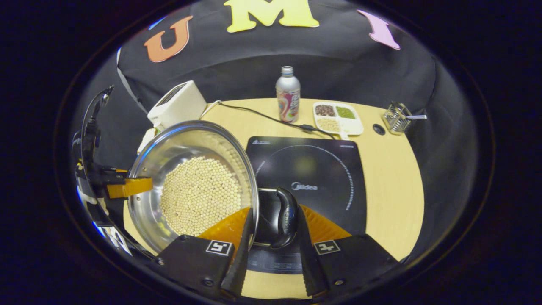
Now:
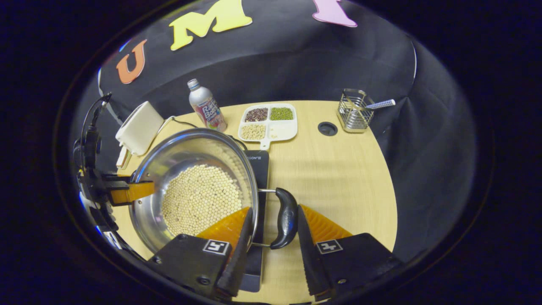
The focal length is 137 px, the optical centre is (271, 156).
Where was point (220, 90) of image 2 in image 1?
hidden
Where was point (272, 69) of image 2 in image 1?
[329, 71]
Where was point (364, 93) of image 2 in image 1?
[403, 106]
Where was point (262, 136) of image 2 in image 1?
[338, 129]
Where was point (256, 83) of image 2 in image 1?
[313, 81]
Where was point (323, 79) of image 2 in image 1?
[366, 87]
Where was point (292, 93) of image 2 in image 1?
[341, 95]
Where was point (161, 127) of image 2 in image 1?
[206, 110]
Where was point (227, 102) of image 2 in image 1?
hidden
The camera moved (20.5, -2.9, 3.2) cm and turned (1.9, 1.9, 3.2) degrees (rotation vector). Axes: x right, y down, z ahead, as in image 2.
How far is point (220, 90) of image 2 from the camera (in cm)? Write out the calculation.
In image 1: hidden, so can't triangulate
Depth by eye ~ 49.5 cm
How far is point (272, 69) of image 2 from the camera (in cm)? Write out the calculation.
In image 1: (329, 71)
Lens distortion: too large to triangulate
Depth by eye ~ 41.9 cm
